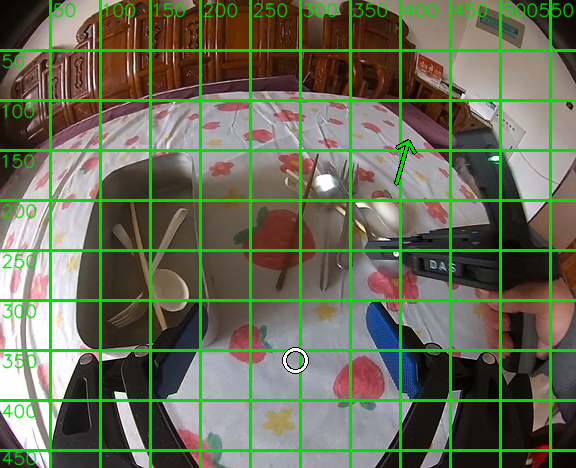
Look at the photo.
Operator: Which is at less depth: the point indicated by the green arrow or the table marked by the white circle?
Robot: table marked by the white circle
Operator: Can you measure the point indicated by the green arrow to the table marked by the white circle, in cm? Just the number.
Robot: 52.7
